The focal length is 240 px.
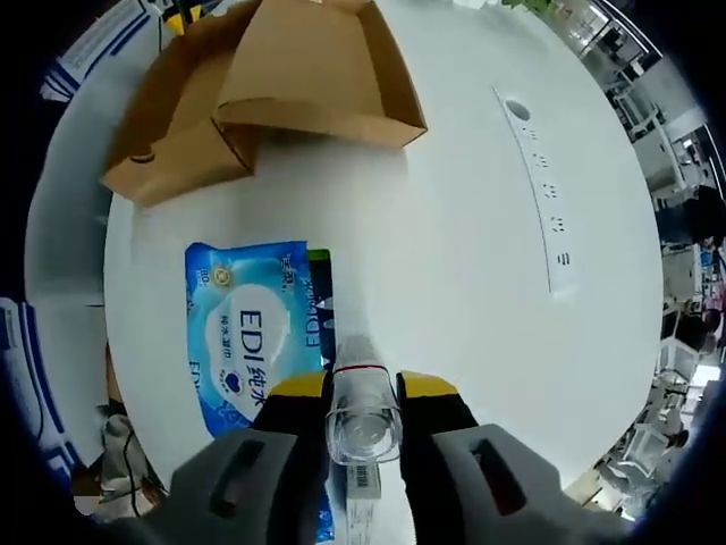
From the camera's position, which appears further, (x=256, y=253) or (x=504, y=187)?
(x=504, y=187)

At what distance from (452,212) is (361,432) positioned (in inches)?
7.66

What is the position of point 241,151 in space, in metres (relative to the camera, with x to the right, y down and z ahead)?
(-0.103, -0.098, 0.164)

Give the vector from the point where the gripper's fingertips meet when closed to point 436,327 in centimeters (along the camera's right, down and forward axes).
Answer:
(5.1, -0.4, 6.8)

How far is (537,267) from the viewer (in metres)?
0.207

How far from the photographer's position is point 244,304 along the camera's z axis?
0.500 ft

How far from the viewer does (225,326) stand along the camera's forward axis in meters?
0.152

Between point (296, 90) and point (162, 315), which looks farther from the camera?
point (162, 315)

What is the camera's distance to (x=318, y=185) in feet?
0.665

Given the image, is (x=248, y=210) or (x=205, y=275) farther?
(x=248, y=210)

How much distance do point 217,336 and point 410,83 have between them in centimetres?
27.4

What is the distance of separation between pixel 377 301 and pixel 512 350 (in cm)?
14.9

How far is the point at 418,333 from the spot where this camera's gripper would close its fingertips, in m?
0.076

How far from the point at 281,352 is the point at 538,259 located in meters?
0.259

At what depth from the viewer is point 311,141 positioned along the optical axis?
0.207 metres

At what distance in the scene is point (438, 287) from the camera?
0.199 m

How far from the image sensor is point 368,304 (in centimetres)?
19.5

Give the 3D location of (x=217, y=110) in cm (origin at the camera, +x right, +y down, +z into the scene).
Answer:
(-9.4, -10.1, 10.7)

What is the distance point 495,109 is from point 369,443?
35.4 cm

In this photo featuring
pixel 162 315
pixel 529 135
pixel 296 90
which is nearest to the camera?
pixel 296 90

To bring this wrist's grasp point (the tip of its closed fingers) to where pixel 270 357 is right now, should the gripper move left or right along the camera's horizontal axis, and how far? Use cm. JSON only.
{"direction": "left", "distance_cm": 7.5}

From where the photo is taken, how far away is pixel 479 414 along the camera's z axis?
190 mm

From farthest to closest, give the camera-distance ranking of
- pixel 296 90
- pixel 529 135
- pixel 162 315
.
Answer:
pixel 529 135
pixel 162 315
pixel 296 90

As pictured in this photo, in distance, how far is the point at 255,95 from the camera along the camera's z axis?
123 millimetres

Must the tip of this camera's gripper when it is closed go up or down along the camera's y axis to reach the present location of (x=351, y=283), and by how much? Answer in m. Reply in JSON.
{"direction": "up", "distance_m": 0.043}

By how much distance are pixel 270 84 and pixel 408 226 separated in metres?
0.166

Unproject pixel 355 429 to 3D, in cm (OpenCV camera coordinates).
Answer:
(-0.3, 5.3, 6.6)
